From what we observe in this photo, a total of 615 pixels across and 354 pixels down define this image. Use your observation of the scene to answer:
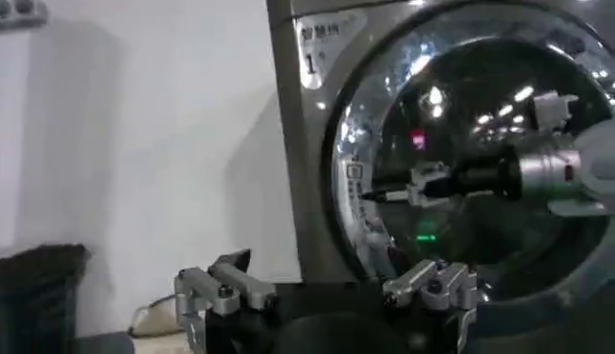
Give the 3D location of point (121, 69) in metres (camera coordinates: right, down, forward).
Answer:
(-0.779, -0.456, 1.333)

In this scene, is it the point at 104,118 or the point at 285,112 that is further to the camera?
the point at 104,118

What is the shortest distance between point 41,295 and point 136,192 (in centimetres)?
52.9

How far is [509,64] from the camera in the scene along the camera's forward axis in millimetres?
553

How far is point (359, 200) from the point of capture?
560mm

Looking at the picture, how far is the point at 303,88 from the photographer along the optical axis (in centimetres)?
55.5

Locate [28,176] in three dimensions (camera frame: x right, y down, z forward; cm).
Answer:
(-120.7, -0.4, 137.1)

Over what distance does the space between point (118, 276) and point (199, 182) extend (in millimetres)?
558

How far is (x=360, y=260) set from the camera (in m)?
0.567

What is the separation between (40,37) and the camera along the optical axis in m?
1.334

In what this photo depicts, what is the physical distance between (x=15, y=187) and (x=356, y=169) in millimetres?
1582

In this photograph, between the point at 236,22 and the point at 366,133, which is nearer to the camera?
the point at 366,133

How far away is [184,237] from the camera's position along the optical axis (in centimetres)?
136.8

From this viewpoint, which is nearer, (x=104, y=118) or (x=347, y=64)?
(x=347, y=64)

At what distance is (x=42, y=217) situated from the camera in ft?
4.527

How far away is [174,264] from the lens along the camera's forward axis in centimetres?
137.6

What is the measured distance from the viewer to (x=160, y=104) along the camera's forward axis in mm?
1337

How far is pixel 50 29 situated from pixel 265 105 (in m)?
0.967

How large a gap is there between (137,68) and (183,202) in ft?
1.954

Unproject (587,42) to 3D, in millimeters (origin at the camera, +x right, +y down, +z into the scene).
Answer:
(475, -226, 532)

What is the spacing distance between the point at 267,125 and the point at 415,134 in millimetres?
855
